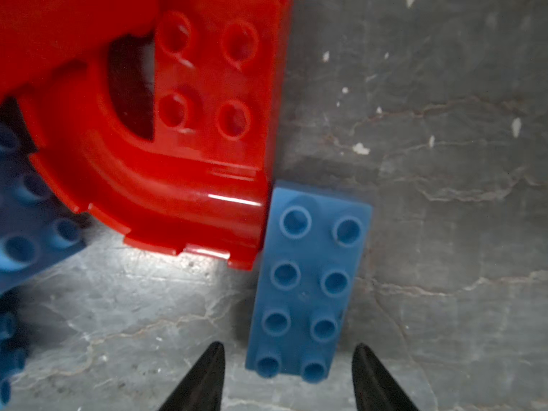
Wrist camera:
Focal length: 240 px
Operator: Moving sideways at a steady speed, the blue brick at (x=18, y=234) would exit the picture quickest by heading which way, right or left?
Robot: Left.
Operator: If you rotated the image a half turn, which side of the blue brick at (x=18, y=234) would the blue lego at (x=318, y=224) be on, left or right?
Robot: Left.
